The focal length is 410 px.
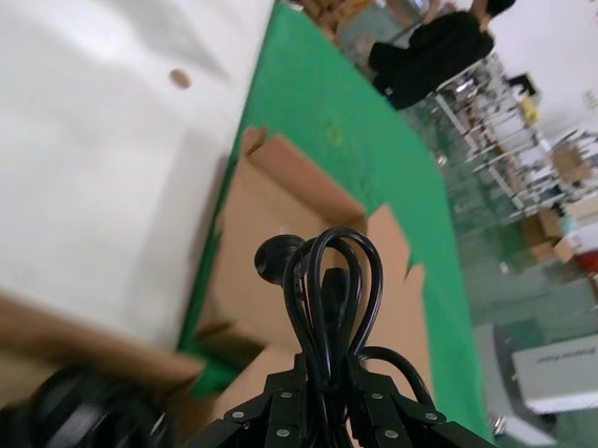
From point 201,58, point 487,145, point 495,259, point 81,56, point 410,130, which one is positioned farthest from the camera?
point 487,145

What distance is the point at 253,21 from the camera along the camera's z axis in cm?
68.7

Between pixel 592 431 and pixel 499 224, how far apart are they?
2.151 metres

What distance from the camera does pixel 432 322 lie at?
69.4 cm

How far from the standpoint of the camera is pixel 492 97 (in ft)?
14.657

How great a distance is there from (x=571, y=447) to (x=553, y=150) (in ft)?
11.099

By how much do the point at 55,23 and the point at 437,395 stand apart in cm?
66.7

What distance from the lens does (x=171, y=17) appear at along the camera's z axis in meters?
0.525

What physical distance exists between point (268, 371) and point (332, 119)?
1.706ft

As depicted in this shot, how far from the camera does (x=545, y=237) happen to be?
15.797 ft

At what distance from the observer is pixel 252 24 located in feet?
2.227

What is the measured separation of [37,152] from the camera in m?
0.325

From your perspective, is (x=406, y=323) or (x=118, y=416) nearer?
(x=118, y=416)

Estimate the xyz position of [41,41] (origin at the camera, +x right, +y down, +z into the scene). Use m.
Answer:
(-0.234, -0.167, 0.369)

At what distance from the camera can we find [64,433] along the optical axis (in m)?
0.223

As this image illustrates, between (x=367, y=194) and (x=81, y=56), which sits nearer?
(x=81, y=56)

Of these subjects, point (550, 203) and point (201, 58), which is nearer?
point (201, 58)

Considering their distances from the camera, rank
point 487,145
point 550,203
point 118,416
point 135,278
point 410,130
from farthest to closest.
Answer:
point 550,203 → point 487,145 → point 410,130 → point 135,278 → point 118,416

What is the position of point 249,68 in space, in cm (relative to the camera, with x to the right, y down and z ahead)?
(-7.4, -23.2, 61.1)

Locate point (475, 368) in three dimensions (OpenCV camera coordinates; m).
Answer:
(0.316, 0.260, 0.734)

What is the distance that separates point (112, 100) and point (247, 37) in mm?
318

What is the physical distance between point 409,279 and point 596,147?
6118mm

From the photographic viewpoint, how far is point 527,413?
2.119m
